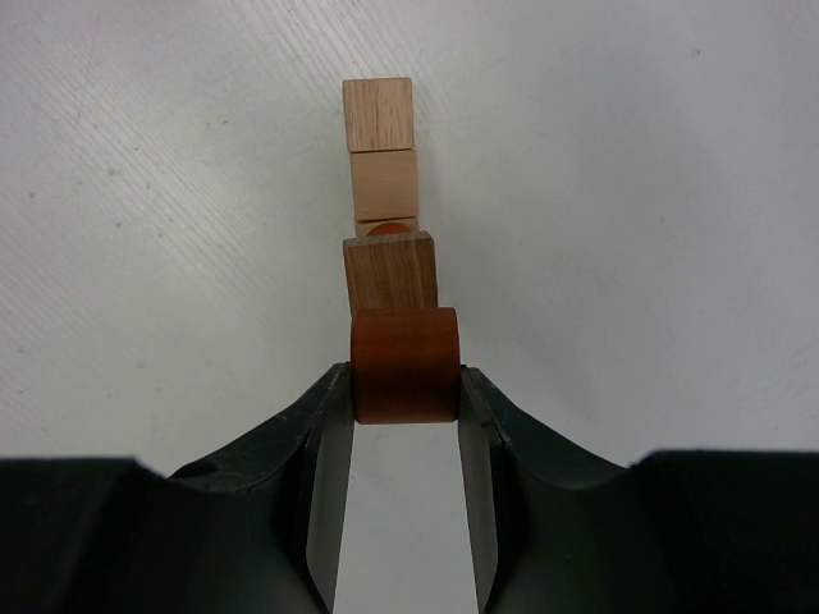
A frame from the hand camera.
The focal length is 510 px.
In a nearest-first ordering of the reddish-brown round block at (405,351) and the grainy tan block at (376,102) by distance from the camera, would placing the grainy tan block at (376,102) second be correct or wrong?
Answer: correct
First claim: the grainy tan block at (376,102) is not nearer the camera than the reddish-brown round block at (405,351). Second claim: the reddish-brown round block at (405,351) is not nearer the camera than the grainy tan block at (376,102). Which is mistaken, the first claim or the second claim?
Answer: the second claim
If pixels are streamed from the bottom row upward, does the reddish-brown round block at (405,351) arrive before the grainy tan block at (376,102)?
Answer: yes
